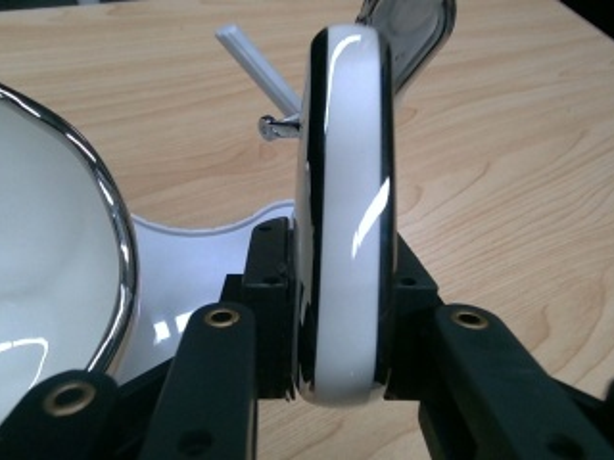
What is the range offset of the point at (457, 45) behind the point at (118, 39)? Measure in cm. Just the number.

9.6

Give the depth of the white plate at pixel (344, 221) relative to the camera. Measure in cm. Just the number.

7.5

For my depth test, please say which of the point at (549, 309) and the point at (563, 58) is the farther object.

point at (563, 58)

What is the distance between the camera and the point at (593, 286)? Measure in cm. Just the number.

25.3

